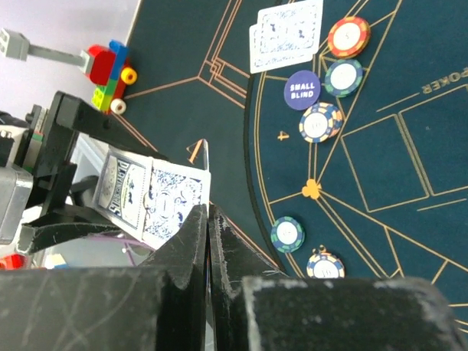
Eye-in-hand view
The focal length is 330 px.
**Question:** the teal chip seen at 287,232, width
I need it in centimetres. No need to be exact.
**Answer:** 4

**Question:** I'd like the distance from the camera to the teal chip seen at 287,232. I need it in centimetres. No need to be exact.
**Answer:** 41

